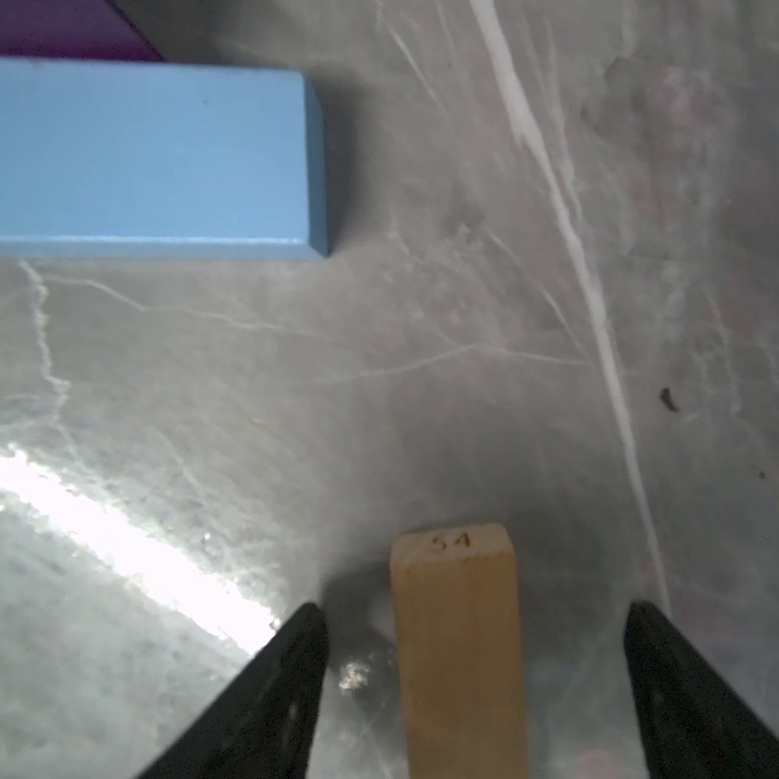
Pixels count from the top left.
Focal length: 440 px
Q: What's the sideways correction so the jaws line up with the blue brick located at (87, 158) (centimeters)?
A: left: 5.7
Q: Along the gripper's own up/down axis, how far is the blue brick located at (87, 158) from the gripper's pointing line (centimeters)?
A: up: 8.7
